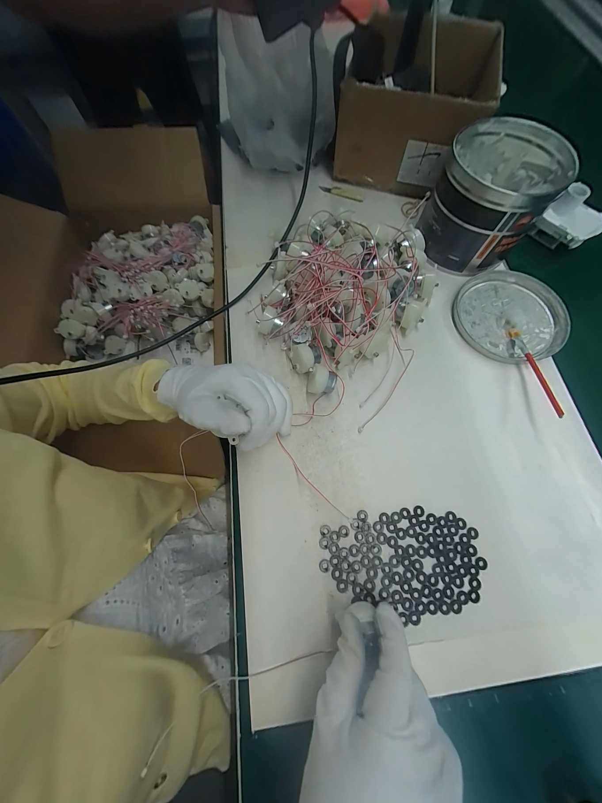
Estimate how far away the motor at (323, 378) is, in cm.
28.1
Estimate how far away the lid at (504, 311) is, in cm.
32.4
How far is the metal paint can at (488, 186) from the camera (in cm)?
32.0
